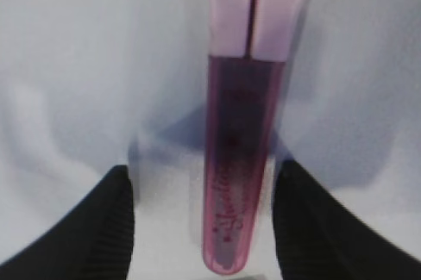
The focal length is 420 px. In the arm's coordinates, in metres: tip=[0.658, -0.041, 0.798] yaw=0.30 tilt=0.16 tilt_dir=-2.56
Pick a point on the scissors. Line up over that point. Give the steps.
Scissors: at (245, 112)
Where the gripper would land: (201, 175)
Gap right in the image ≈ 0.012 m
Gap up in the image ≈ 0.024 m
Image right, in the arm's axes = (cos(yaw), sin(yaw)) = (cos(0.30), sin(0.30)) = (0.955, 0.296)
Image up, in the arm's axes = (-sin(yaw), cos(yaw)) = (-0.296, 0.955)
Move = gap right · image right + gap up · image up = 0.012 · (0.955, 0.296) + 0.024 · (-0.296, 0.955) = (0.004, 0.026) m
Target = tip + move = (0.658, -0.041) + (0.004, 0.026) = (0.662, -0.015) m
Length of the move = √(0.004² + 0.026²) = 0.026 m
Already lined up (within 0.02 m)? 0.026 ≥ 0.02, so no
